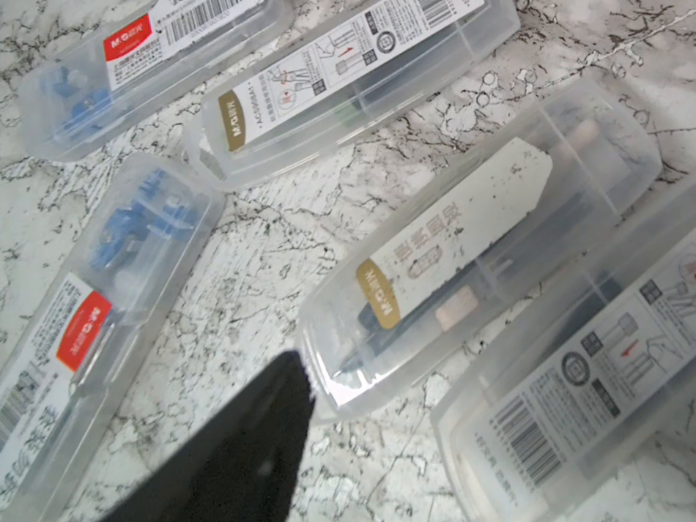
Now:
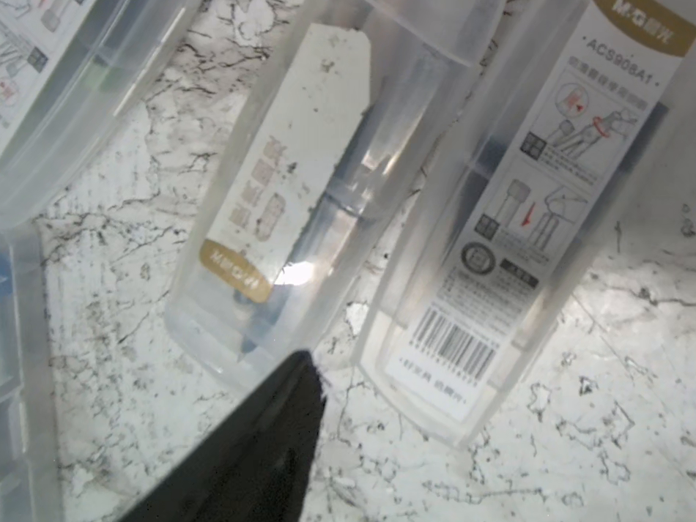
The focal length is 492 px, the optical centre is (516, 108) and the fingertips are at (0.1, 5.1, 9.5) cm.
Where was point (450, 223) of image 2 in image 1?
[559, 330]
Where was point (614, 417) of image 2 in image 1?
out of view
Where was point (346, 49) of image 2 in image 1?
[533, 163]
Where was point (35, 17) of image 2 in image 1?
[332, 62]
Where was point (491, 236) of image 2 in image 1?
[593, 354]
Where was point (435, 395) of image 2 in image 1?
[493, 484]
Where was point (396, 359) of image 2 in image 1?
[472, 432]
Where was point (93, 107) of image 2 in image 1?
[332, 132]
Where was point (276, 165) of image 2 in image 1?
[447, 225]
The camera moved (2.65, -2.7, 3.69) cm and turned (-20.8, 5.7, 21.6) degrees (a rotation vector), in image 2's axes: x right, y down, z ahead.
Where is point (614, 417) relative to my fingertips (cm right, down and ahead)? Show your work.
Same point in image 1: out of view, so can't triangulate
Depth by eye: about 14.3 cm
Right of the camera: about 2.8 cm
Down from the camera: about 8.4 cm
From the fingertips = (right, down, depth) - fingertips = (2.8, 8.4, 14.3) - (0.1, 5.1, 9.5) = (2.7, 3.3, 4.8) cm
Is that point where the fingertips would close? no
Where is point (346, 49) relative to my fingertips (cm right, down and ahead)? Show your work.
Same point in image 1: (533, 163)
Lens distortion: small
With the camera's turn undone = (533, 163) rotated by (20.8, -5.7, -21.6) degrees = (470, -15)
Parallax in x = 470 - 346 = 124 px
Pixels from centre = 470 - 516 = -46 px
Depth = (focal length * move right - pixels from centre * move ahead) / parallax = (492 * 2.65 - (-46) * 3.69) / 124 = (1303.8 - (-169.74)) / 124 = 1473.54 / 124 = 11.9 cm
Right of the camera = (x - centre x) * depth / focal length = (346 - 516) * 11.9 / 492 = -4.1 cm
Down from the camera = (y - centre y) * depth / focal length = (49 - 108) * 11.9 / 492 = -1.4 cm
From the fingertips = (right, down, depth) - fingertips = (-4.1, -1.4, 11.9) - (0.1, 5.1, 9.5) = (-4.2, -6.5, 2.4) cm
Is that point where the fingertips would close? no
